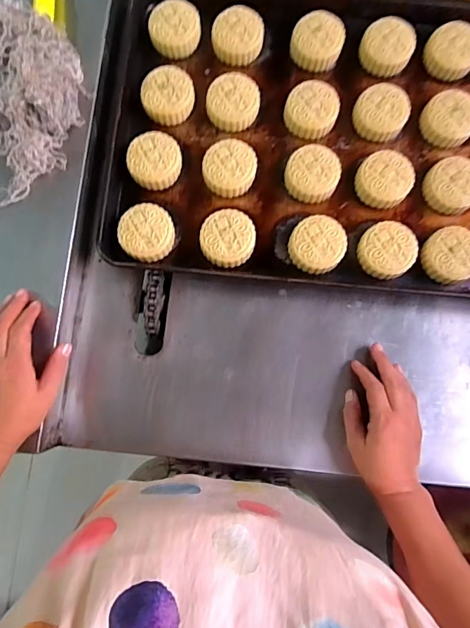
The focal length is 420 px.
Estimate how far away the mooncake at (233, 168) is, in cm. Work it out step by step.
Opposite edges: (230, 138), (229, 198)
Actual size ≈ 7.7 cm
Apparent size = √((230 - 229)² + (198 - 138)²) = 60 px
Distance = focal length · actual size / apparent size = 420 · 7.7 / 60 = 53.9 cm
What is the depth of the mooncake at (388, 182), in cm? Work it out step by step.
Opposite edges: (354, 179), (415, 179)
Actual size ≈ 7.7 cm
Apparent size = 415 - 354 = 61 px
Distance = focal length · actual size / apparent size = 420 · 7.7 / 61 = 53.0 cm
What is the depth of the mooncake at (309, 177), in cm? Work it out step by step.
Opposite edges: (312, 144), (312, 204)
Actual size ≈ 7.6 cm
Apparent size = 204 - 144 = 60 px
Distance = focal length · actual size / apparent size = 420 · 7.6 / 60 = 53.2 cm
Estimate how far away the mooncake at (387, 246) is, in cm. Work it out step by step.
Opposite edges: (356, 250), (418, 250)
Actual size ≈ 7.7 cm
Apparent size = 418 - 356 = 62 px
Distance = focal length · actual size / apparent size = 420 · 7.7 / 62 = 52.2 cm
